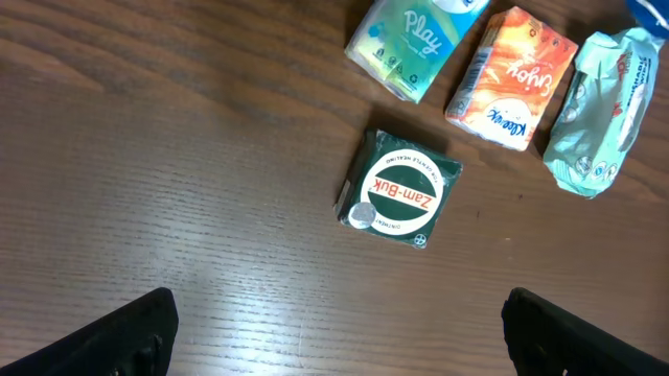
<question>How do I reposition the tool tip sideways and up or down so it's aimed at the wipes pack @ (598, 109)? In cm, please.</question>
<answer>right by 18.2 cm, then up by 1.9 cm</answer>
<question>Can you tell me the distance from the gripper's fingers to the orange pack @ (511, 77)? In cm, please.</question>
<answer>18.2 cm</answer>
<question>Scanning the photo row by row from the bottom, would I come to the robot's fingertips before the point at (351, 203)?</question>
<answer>yes</answer>
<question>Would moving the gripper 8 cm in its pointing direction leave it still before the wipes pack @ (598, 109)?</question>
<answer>yes</answer>
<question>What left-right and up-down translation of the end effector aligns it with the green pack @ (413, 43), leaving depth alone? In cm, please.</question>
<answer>right by 4.2 cm, then up by 6.2 cm</answer>
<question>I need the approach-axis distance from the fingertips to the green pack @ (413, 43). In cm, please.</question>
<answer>12.9 cm</answer>
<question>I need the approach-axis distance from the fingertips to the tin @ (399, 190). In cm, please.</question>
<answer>11.5 cm</answer>
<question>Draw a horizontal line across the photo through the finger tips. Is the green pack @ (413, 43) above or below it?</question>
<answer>above</answer>
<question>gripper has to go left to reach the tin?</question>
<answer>no</answer>
